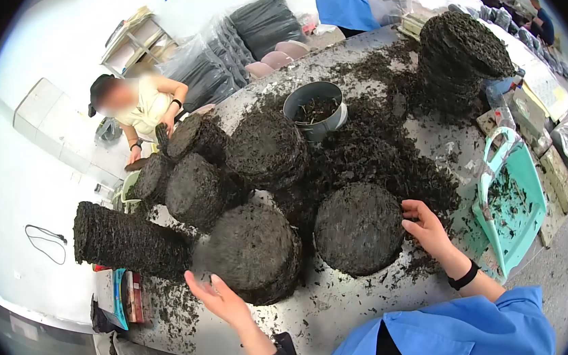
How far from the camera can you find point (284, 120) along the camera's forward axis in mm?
545

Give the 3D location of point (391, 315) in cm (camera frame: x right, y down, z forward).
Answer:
(19.0, 24.0, 27.4)

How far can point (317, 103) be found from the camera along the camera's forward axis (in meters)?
0.715

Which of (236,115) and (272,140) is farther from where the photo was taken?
(236,115)

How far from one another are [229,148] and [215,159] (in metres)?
0.215

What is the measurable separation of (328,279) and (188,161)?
20.81 inches

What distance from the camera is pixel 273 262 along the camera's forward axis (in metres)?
0.381

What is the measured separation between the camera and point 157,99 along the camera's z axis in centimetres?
100.8

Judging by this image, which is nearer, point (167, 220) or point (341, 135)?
point (341, 135)

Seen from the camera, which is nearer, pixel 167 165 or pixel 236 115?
pixel 167 165

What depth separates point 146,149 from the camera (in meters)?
1.804

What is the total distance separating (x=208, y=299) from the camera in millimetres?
312

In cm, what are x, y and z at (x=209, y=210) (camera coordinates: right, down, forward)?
(-21.6, 9.3, 57.3)

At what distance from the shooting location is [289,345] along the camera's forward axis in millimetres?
340

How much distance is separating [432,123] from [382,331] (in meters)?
0.578

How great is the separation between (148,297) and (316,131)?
1.065 m

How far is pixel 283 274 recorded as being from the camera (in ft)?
1.285

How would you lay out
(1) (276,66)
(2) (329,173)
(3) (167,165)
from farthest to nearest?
(1) (276,66) > (3) (167,165) > (2) (329,173)

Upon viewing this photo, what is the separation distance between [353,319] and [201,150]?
71.5 cm

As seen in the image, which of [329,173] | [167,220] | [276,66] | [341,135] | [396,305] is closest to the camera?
[396,305]

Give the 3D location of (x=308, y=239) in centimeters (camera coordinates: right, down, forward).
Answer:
(6.4, 16.1, 52.6)

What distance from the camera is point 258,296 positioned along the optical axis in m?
0.393

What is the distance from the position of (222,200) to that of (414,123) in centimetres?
63.1
